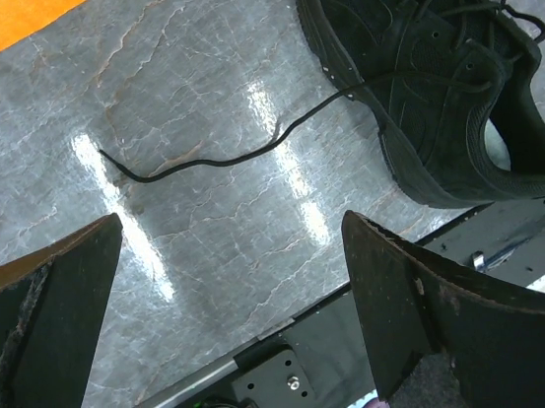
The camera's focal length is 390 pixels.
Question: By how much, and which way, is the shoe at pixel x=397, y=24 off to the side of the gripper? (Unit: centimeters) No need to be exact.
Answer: right: 11 cm

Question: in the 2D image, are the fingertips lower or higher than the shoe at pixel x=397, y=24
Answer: lower

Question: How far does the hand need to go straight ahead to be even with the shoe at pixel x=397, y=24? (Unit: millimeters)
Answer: 166 mm

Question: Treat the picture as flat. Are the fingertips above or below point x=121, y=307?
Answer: above

